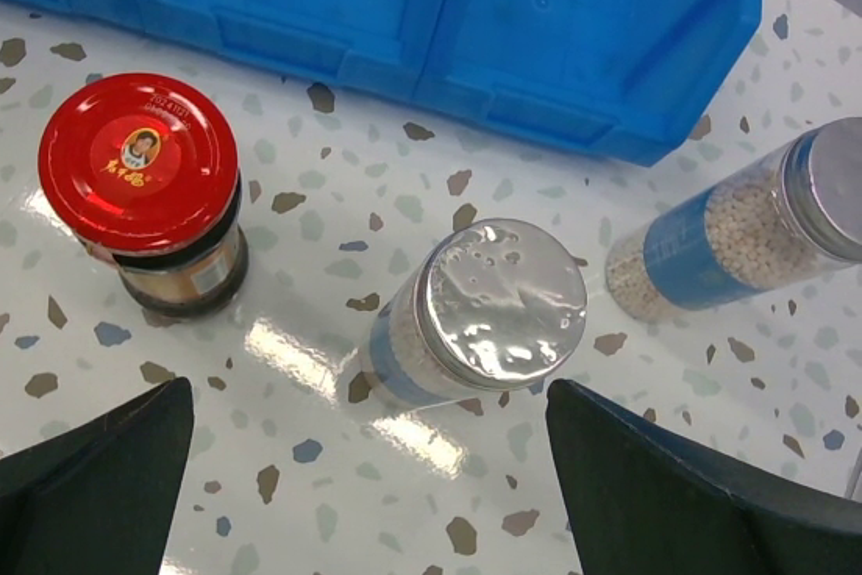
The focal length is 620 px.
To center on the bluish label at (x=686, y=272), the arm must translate right.
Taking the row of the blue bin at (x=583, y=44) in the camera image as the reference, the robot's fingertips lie below it.
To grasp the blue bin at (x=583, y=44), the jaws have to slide right.
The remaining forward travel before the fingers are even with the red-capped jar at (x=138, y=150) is 3.8 inches.
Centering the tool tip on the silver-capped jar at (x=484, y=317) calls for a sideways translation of 1.5 inches right.
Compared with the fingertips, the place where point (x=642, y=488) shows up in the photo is lower.
